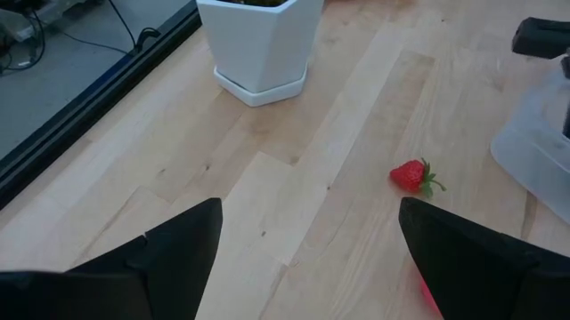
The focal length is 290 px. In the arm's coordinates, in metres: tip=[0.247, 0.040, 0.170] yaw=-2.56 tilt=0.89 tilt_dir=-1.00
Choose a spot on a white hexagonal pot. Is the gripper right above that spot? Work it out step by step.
White hexagonal pot: at (261, 49)
Where the gripper would land: (297, 286)
Offset right in the picture: about -0.035 m
Offset up in the picture: about 0.212 m
Picture right, in the arm's axes = (cos(yaw), sin(yaw)) = (cos(-2.56), sin(-2.56)) = (-0.836, -0.549)
Picture up, in the arm's axes = (-sin(yaw), cos(yaw)) = (0.549, -0.836)
Move = offset right * picture right + offset up * picture up = -0.035 * (-0.836, -0.549) + 0.212 * (0.549, -0.836) = (0.146, -0.158) m
New position = tip + move = (0.247, 0.040) + (0.146, -0.158) = (0.393, -0.118) m
Distance to move = sqrt(0.146^2 + (-0.158)^2) = 0.215 m
Lined up (within 0.02 m)? 0.215 >= 0.02, so no
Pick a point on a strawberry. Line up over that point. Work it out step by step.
Strawberry: at (414, 176)
Where the gripper would land: (297, 286)
Offset right in the picture: about 0.122 m
Offset up in the picture: about 0.100 m
Picture right, in the arm's axes = (cos(yaw), sin(yaw)) = (cos(-2.56), sin(-2.56)) = (-0.836, -0.549)
Picture up, in the arm's axes = (-sin(yaw), cos(yaw)) = (0.549, -0.836)
Move = offset right * picture right + offset up * picture up = 0.122 * (-0.836, -0.549) + 0.100 * (0.549, -0.836) = (-0.047, -0.151) m
New position = tip + move = (0.247, 0.040) + (-0.047, -0.151) = (0.200, -0.111) m
Distance to move = sqrt((-0.047)^2 + (-0.151)^2) = 0.158 m
Lined up before moving (within 0.02 m)? 0.158 >= 0.02, so no
